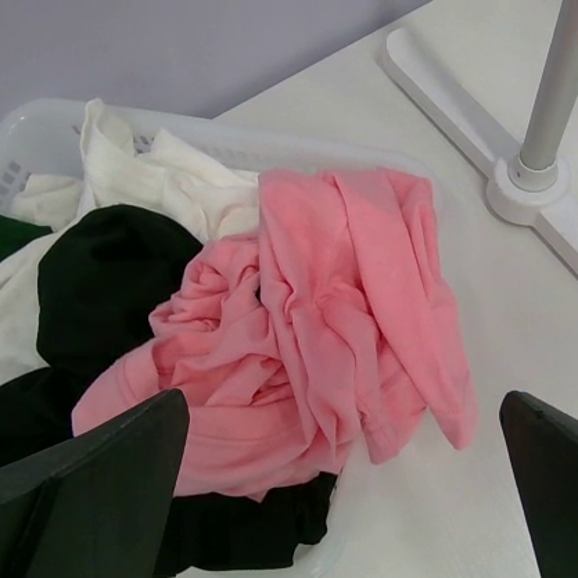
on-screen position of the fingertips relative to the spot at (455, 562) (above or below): Above.
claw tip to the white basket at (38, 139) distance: 39.6 cm.
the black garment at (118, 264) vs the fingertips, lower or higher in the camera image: Higher.
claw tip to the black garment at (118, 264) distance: 20.4 cm.
